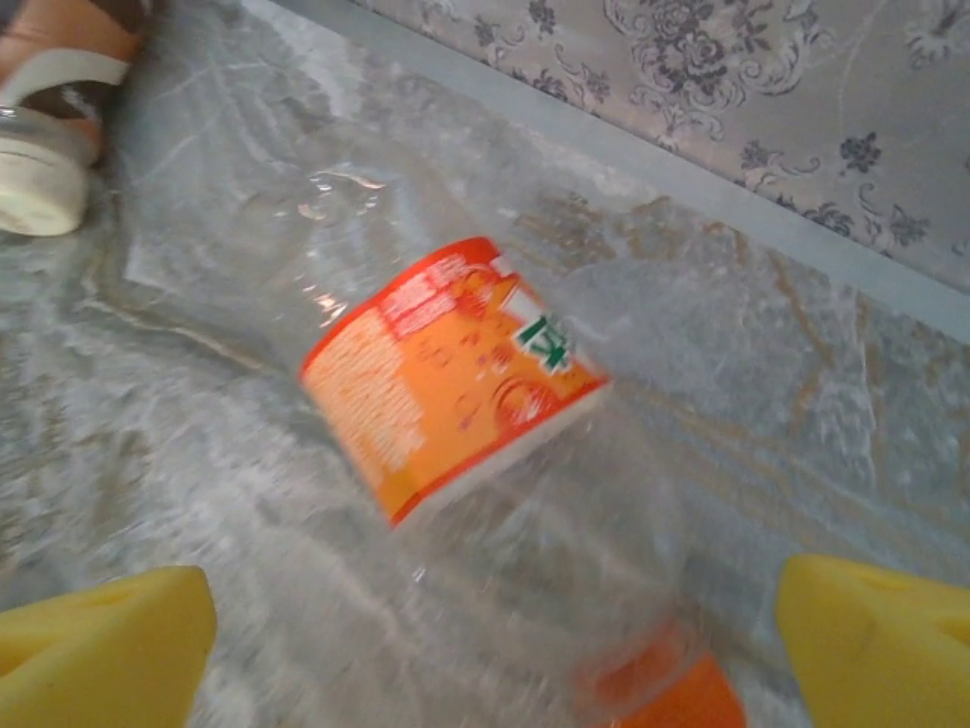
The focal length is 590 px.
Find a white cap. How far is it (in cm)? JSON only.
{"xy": [41, 182], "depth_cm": 18.2}
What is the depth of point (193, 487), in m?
0.166
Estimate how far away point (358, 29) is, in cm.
24.4
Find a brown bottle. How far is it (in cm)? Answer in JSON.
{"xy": [65, 49], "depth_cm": 19.2}
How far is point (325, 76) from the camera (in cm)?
22.6
